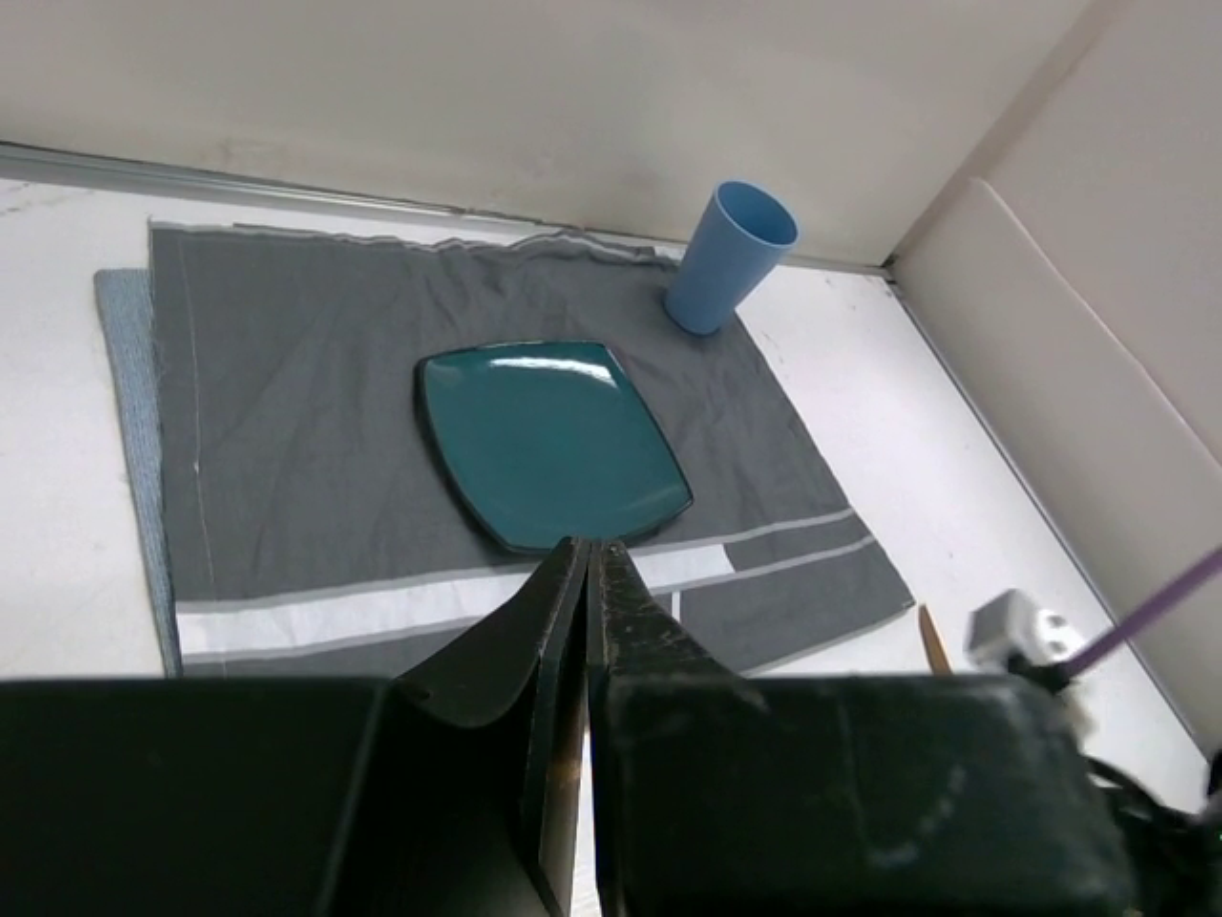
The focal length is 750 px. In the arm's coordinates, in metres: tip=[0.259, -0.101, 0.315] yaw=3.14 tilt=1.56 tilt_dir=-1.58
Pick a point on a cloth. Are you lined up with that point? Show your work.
Cloth: pixel (325, 553)
Spot straight below the gripper: (367, 848)
Error right in the picture ≈ -0.055 m
Error up in the picture ≈ 0.157 m
Picture right, in the arm's axes = (cos(yaw), sin(yaw)) = (cos(3.14), sin(3.14)) = (-1.000, 0.002)
Picture up, in the arm's axes = (-sin(yaw), cos(yaw)) = (-0.002, -1.000)
Move = error right · picture right + error up · picture up = -0.055 · (-1.000, 0.002) + 0.157 · (-0.002, -1.000) = (0.055, -0.157) m
New position = tip + move = (0.259, -0.101) + (0.055, -0.157) = (0.314, -0.258) m
Length of the move = √(0.055² + (-0.157)²) = 0.166 m
Lined up (within 0.02 m)? 0.166 ≥ 0.02, so no
